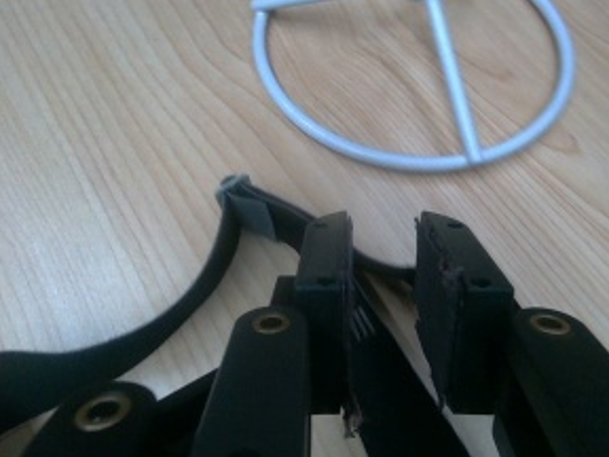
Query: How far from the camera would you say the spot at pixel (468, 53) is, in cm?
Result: It's roughly 19.7 cm from the lens.
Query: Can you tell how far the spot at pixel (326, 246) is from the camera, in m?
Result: I'd say 0.089 m.
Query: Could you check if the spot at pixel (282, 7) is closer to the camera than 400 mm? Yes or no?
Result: yes
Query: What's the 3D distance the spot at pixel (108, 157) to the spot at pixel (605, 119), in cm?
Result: 20.0 cm
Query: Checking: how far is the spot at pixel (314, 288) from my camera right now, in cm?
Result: It's about 7.6 cm away.
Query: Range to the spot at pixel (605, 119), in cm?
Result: 18.3 cm or so.
